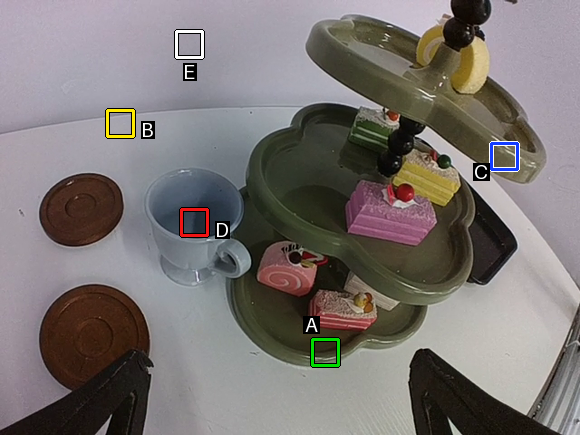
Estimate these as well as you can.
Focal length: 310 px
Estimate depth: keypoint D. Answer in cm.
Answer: 31.3
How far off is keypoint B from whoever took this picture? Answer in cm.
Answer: 45.1
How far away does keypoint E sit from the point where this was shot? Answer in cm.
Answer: 45.5
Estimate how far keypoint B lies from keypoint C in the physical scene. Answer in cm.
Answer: 51.1
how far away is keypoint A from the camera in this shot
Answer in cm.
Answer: 28.6
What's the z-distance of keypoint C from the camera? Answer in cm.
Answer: 13.1
